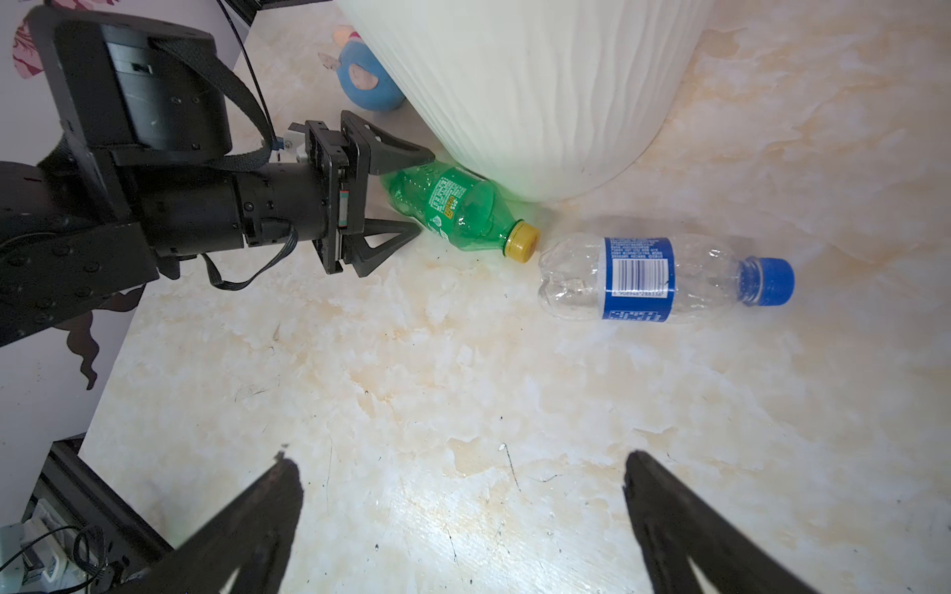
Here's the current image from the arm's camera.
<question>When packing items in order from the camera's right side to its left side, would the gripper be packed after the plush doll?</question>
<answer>no</answer>
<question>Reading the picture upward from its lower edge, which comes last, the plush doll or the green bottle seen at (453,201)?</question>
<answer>the plush doll</answer>
